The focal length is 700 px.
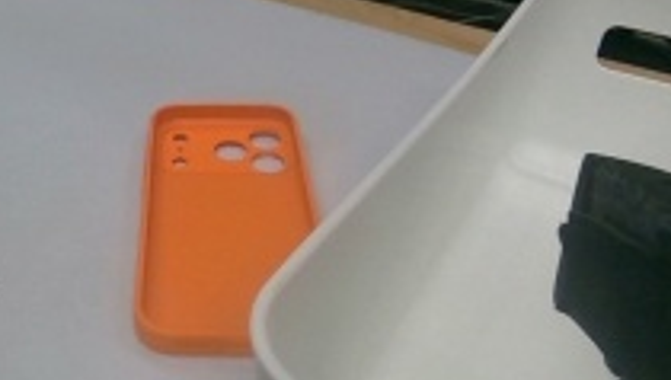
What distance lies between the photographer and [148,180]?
311 mm

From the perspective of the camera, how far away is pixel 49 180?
12.31 inches

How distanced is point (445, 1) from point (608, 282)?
89.31 inches

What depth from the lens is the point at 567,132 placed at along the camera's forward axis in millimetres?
364

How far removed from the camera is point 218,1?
1.683 feet

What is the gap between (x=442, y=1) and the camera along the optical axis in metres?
2.258

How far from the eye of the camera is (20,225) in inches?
11.25

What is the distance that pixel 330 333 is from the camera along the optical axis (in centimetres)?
19.0

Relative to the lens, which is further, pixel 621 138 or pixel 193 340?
pixel 621 138

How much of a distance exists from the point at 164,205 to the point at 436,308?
12.3 centimetres

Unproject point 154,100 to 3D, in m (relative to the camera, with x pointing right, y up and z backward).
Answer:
(-0.103, 0.051, -0.384)

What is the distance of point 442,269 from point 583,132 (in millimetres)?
117

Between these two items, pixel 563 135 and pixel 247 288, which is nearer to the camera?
pixel 247 288

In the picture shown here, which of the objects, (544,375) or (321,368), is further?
(544,375)

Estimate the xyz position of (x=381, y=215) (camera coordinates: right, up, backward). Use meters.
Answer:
(0.011, -0.007, -0.196)

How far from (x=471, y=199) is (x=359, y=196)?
157mm

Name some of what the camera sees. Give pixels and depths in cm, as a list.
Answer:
- case (218,218): 30.4 cm

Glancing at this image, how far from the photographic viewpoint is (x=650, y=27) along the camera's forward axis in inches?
13.08
